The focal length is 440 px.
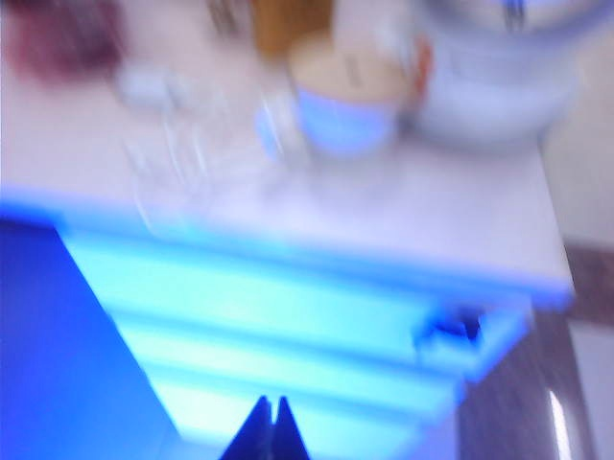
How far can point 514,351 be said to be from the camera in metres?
1.11

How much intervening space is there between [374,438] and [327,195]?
1.669 feet

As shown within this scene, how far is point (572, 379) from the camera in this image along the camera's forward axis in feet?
3.51

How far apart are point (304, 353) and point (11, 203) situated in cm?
31.7

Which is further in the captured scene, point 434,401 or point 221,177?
point 434,401

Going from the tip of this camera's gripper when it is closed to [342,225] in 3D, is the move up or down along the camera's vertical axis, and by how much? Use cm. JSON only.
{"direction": "up", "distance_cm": 4.0}

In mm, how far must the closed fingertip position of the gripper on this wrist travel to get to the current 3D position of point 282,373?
481

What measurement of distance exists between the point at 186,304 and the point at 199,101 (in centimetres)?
20.6

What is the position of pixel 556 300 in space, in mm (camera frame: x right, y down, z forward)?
(188, 55, 337)

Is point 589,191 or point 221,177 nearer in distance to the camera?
point 221,177

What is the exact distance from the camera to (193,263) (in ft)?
1.25

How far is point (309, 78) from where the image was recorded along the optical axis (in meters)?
0.35

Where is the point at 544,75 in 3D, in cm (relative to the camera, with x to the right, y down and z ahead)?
(22.4, -14.8, 42.3)

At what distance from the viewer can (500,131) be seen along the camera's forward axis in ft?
1.29

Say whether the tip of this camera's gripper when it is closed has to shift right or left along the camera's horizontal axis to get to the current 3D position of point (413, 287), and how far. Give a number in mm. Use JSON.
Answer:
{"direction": "right", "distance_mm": 91}

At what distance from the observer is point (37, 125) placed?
0.41m

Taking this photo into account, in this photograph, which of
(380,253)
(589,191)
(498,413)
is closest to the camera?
(380,253)

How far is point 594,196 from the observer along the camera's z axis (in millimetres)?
1498

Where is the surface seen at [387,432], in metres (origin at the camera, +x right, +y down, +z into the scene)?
(0.114, 0.313, 0.672)

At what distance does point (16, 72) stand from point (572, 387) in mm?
1241

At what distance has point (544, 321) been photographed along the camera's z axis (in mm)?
1168

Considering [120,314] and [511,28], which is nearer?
[511,28]

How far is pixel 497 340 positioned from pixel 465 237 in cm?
12.0

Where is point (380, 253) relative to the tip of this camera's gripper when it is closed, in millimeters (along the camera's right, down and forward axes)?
(61, -18, 239)

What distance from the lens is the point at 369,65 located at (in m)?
0.36

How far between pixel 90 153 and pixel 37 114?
8.6 centimetres

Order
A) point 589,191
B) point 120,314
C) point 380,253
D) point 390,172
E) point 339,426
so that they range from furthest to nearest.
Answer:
1. point 589,191
2. point 339,426
3. point 120,314
4. point 390,172
5. point 380,253
